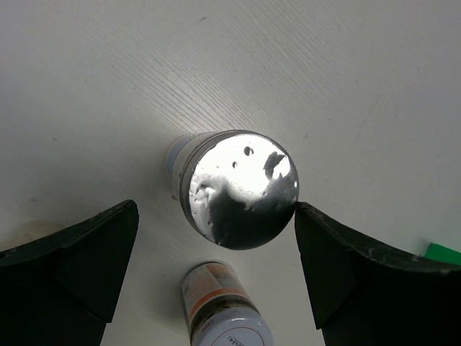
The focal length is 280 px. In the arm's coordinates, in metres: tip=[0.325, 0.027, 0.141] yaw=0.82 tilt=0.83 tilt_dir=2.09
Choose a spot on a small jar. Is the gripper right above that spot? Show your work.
Small jar: pixel (223, 317)
Where the gripper would land: (214, 207)
Gap right in the image ≈ 0.018 m
Gap up in the image ≈ -0.091 m
Image right, in the arm's axes = (cos(yaw), sin(yaw)) = (cos(0.82), sin(0.82)) = (0.682, 0.731)
Image up, in the arm's axes = (-sin(yaw), cos(yaw)) = (-0.731, 0.682)
Move = gap right × image right + gap up × image up = 0.018 × (0.682, 0.731) + (-0.091) × (-0.731, 0.682) = (0.079, -0.049) m
Goal = tip + move = (0.325, 0.027) + (0.079, -0.049) = (0.404, -0.022) m
Distance to move = √(0.079² + (-0.049)²) = 0.093 m
Lined up (within 0.02 m)? 0.093 ≥ 0.02, so no
